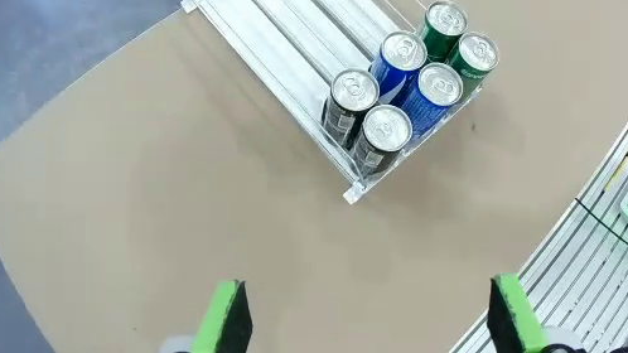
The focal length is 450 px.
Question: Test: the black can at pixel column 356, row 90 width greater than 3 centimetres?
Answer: Yes

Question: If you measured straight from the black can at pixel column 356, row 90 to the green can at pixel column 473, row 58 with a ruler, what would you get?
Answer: 14.1 centimetres

